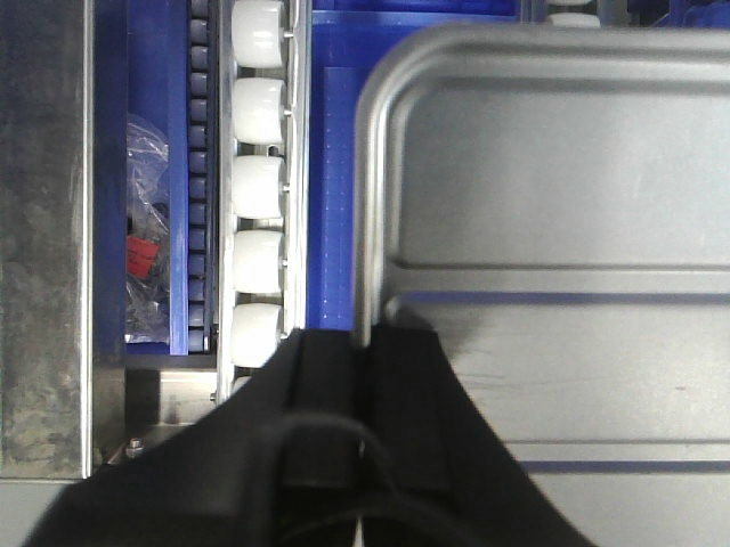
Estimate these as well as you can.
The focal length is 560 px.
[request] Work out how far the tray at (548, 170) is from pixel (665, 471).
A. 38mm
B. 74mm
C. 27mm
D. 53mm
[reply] B. 74mm
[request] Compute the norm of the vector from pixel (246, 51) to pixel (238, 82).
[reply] 14mm
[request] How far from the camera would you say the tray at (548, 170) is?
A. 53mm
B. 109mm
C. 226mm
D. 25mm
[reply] B. 109mm
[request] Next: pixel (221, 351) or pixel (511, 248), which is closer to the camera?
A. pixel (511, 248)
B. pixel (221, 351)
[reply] A. pixel (511, 248)
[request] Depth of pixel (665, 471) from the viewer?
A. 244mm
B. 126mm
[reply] B. 126mm
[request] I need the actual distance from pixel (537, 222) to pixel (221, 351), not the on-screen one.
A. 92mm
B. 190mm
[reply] B. 190mm
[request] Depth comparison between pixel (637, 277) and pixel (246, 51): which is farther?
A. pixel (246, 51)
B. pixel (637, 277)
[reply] A. pixel (246, 51)
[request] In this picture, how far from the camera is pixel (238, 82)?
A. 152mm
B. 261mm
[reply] B. 261mm
